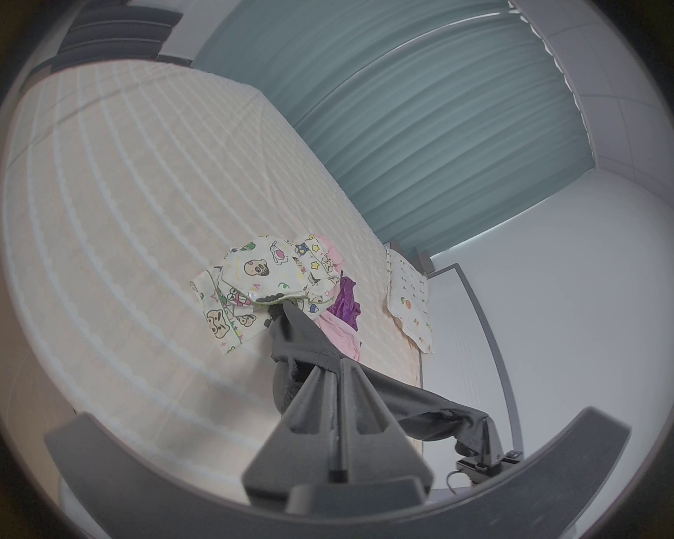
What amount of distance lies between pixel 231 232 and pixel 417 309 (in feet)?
3.184

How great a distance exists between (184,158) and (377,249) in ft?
3.661

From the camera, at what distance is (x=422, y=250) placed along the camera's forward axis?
172.0 centimetres

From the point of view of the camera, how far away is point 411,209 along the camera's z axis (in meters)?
1.506

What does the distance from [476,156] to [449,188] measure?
1.186 ft

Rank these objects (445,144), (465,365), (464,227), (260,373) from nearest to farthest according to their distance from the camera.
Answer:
(260,373), (465,365), (445,144), (464,227)

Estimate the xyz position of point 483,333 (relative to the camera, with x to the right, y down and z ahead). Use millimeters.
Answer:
(808, 351, 797)

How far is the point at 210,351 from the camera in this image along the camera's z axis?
0.254 meters

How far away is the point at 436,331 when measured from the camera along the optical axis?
39.96 inches

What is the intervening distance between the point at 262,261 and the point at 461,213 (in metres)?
1.729

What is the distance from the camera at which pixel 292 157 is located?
0.820 meters

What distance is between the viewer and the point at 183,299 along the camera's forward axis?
0.253 meters

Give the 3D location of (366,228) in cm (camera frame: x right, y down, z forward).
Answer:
(21.5, -28.5, 125.6)

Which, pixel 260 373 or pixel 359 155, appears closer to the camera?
pixel 260 373

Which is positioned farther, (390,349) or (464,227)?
(464,227)

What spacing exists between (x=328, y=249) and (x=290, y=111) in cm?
150.6

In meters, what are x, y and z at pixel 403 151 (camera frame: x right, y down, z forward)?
(0.536, -0.933, 1.246)

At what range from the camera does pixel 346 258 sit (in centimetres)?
78.7

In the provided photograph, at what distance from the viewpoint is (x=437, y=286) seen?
4.254 feet

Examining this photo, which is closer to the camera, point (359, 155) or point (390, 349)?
point (390, 349)

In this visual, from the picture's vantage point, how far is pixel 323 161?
4.706 ft

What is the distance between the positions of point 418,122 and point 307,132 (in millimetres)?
905

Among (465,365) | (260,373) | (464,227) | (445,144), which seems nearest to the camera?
(260,373)
